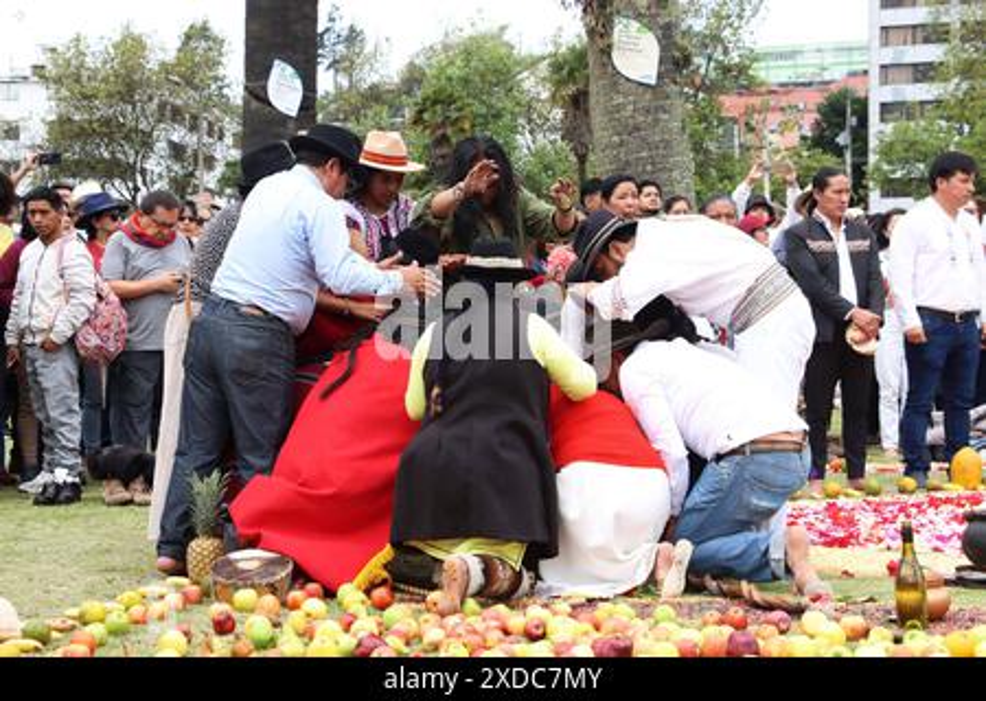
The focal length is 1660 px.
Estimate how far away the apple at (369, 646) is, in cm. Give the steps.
Opposite edges: (355, 654), (380, 636)
Actual span: about 10.5 cm
Span in pixels = sqrt((380 - 355)^2 + (654 - 636)^2) = 31 px
Depth = focal length * actual span / span in pixels = 1660 * 10.5 / 31 = 562.3 cm
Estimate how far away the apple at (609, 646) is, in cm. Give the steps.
Opposite edges: (591, 646), (633, 646)
Actual span: about 13.3 cm
Span in pixels = 633 - 591 = 42 px
Depth = focal length * actual span / span in pixels = 1660 * 13.3 / 42 = 525.7 cm
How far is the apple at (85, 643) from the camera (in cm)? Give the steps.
Opposite edges: (70, 643), (97, 643)
Actual span: about 9.3 cm
Span in pixels = 97 - 70 = 27 px
Depth = focal length * actual span / span in pixels = 1660 * 9.3 / 27 = 571.8 cm
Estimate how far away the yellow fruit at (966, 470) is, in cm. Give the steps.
Opposite edges: (967, 446), (967, 489)
Actual span: about 28.9 cm
Span in pixels = 489 - 446 = 43 px
Depth = focal length * actual span / span in pixels = 1660 * 28.9 / 43 = 1115.7 cm
